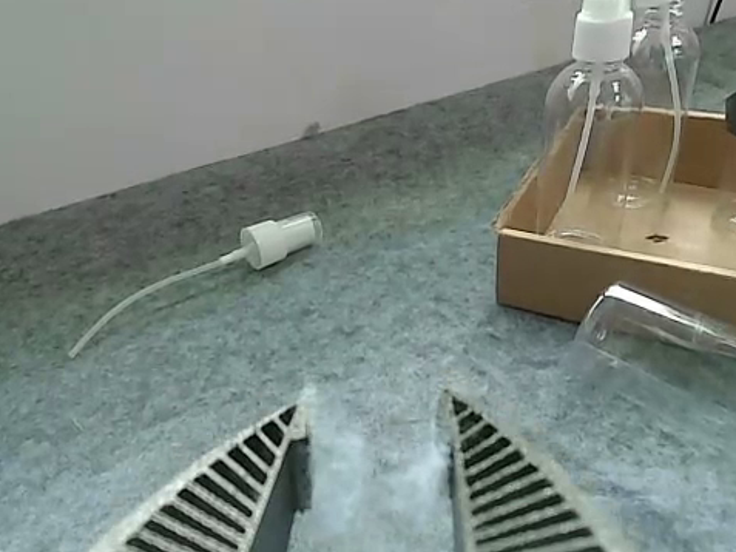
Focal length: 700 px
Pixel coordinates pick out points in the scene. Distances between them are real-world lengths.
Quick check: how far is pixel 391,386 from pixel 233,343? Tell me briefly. Just about 8.0 cm.
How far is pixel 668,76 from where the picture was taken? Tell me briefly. It's roughly 35.7 cm from the lens.
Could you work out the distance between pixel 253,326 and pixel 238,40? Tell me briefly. Roughly 21.3 cm.
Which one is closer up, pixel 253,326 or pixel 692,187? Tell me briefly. Pixel 253,326 is in front.
